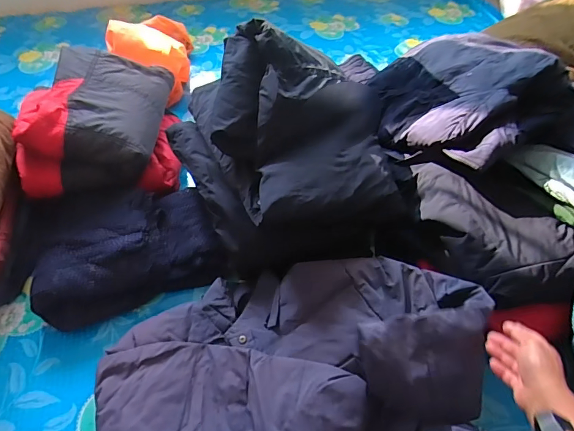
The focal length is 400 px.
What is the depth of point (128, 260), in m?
0.76
